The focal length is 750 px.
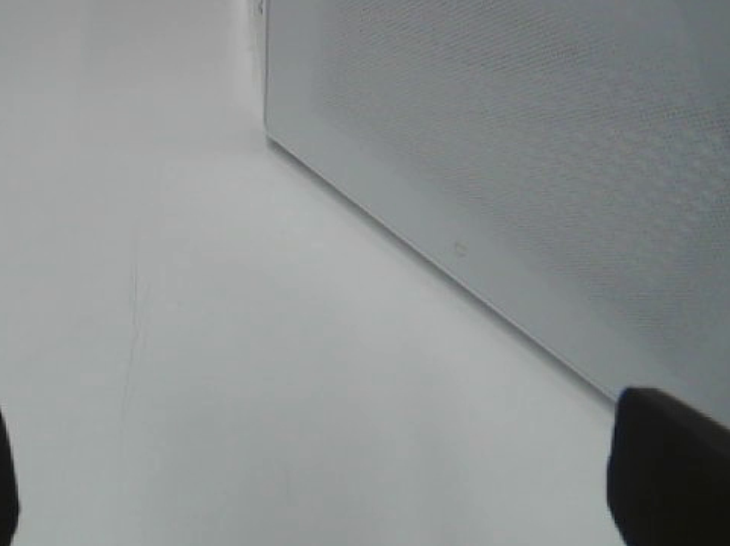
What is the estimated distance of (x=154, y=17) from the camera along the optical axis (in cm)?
66.8

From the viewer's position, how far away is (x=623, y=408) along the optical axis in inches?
4.74

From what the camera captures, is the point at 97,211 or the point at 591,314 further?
the point at 97,211

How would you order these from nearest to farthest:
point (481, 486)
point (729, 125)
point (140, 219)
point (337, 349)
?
point (729, 125) → point (481, 486) → point (337, 349) → point (140, 219)

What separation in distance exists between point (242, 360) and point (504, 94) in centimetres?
20.6

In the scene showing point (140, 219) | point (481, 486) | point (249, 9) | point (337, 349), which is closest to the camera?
point (481, 486)

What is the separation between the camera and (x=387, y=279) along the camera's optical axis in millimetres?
485

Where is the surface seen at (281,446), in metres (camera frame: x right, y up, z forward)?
(-0.045, -0.093, 0.399)

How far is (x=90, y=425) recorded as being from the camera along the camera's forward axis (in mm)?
396

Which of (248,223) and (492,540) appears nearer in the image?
(492,540)

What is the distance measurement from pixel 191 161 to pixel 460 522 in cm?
31.5

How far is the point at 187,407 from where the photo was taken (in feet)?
1.34

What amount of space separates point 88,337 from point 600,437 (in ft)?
0.97

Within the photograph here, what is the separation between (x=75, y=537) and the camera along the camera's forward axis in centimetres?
35.7

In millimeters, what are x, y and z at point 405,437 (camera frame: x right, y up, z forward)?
(22, -90, 412)

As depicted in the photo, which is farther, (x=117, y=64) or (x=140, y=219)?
(x=117, y=64)

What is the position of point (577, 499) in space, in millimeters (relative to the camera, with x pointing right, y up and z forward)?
(110, -118, 399)

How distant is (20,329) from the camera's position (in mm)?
431

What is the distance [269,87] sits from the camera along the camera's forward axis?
0.53 m

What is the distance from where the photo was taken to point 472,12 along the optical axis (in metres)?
0.37

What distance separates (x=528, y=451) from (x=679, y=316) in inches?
4.26

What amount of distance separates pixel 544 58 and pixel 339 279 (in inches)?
7.63

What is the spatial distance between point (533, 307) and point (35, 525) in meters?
0.29
